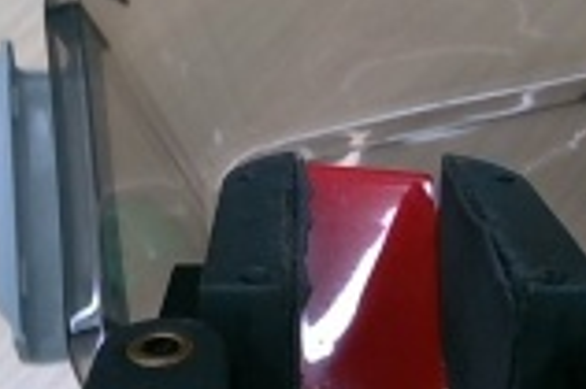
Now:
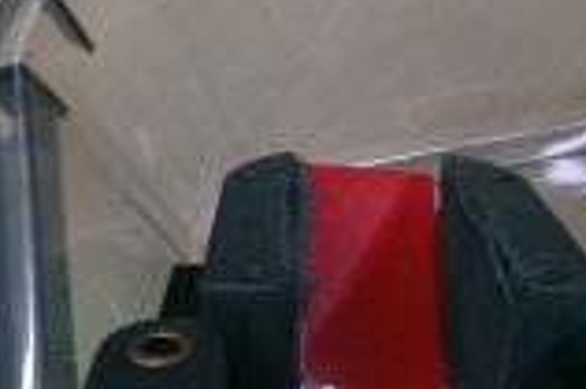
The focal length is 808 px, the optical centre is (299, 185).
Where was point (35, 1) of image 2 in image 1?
out of view
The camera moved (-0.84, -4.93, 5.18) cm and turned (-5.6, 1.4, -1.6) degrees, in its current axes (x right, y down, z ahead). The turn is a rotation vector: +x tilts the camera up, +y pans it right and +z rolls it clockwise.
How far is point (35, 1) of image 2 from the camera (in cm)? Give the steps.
Same point in image 1: out of view, so can't triangulate
Depth ≈ 17.1 cm
